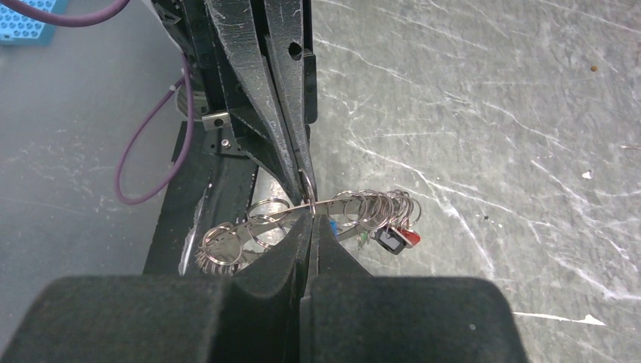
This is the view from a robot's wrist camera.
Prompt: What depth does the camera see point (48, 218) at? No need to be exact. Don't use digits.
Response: Eighteen inches

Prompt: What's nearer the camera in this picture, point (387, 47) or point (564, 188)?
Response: Point (564, 188)

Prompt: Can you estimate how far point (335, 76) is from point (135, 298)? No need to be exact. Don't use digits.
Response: Twenty inches

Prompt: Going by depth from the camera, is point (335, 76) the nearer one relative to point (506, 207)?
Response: No

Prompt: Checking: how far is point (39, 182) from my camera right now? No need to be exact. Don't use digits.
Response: Nineteen inches

